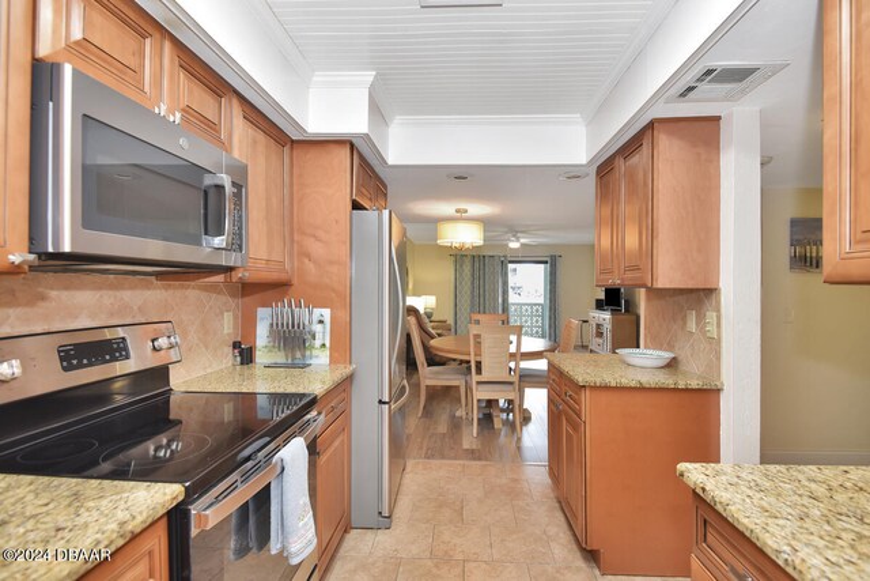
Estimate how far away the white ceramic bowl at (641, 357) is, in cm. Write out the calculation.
Opposite edges: (615, 351), (675, 357)
Real size ≈ 31.6 cm
Size in pixels = √((675 − 615)² + (357 − 351)²) = 60 px
Focal length ≈ 430 px
Depth = focal length × real size / size in pixels = 430 × 31.6 / 60 = 226.5 cm
